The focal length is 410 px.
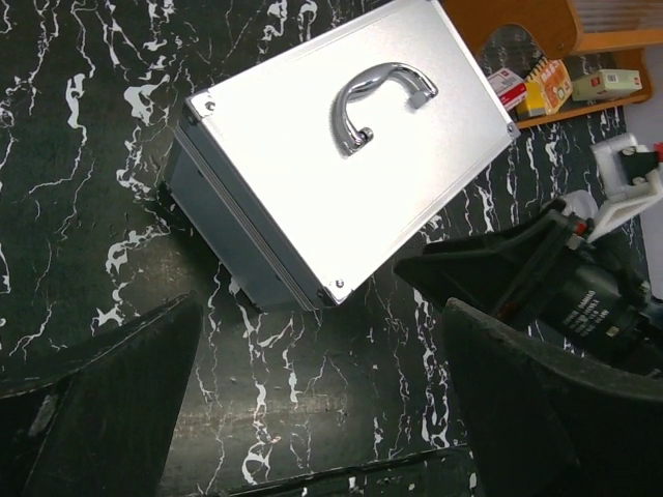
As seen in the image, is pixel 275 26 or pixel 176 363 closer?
pixel 176 363

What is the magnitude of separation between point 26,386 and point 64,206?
0.325m

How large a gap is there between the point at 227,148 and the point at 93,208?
17.7 centimetres

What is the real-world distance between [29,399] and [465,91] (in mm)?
361

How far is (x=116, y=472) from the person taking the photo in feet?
0.296

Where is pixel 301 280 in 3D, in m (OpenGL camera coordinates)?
(-0.015, -0.019, -0.269)

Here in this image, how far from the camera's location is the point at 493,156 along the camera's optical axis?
13.53 inches

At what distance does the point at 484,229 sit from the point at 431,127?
279 mm

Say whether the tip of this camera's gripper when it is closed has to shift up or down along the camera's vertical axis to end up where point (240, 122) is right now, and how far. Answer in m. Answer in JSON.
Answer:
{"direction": "up", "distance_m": 0.097}

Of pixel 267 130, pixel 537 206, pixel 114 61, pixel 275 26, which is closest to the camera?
pixel 267 130

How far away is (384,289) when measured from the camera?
46.5cm

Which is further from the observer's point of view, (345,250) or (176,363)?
(345,250)

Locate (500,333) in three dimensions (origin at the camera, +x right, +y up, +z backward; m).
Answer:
(0.045, -0.021, -0.103)

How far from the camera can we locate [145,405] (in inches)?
4.12

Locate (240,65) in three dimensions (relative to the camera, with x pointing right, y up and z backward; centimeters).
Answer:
(-8.9, 19.8, -43.1)

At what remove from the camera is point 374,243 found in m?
0.275

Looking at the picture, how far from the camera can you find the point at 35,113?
33.9 cm

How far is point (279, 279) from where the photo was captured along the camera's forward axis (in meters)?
0.295

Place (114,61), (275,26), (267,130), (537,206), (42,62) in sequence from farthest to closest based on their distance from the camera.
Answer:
(537,206) → (275,26) → (114,61) → (42,62) → (267,130)

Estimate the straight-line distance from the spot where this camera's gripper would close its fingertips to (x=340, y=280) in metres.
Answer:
0.111

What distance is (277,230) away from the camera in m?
0.251

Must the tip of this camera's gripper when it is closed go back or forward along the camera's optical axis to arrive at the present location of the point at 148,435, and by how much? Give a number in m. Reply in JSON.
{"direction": "back", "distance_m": 0.043}

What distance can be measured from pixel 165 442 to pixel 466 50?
371 millimetres

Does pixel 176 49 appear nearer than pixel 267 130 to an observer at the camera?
No

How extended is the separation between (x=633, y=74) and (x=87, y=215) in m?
0.855

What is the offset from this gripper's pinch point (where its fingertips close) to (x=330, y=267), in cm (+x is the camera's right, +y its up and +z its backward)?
(0.6, 0.9, -10.9)

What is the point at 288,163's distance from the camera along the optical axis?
0.257m
